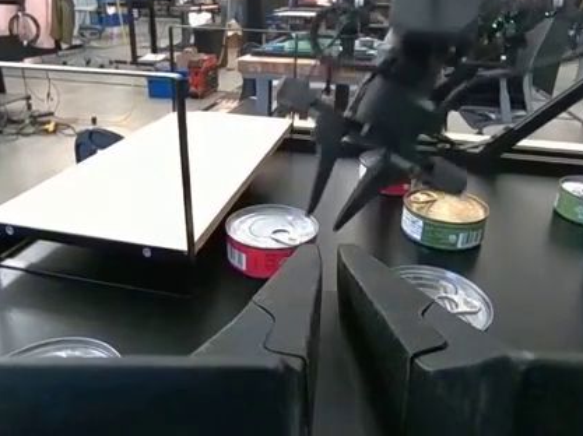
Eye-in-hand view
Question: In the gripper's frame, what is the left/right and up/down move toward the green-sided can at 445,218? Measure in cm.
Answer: Go 13.8 centimetres to the right and 12.2 centimetres down.

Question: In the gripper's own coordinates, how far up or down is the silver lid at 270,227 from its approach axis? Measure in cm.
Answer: The TCP, moving up or down in gripper coordinates to center on the silver lid at 270,227, needs to go 11.7 centimetres down.

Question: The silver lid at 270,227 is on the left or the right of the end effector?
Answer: left

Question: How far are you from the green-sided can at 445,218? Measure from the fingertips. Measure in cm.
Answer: roughly 35.8 centimetres

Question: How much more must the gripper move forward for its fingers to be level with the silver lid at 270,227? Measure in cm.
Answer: Close to 27.6 centimetres.

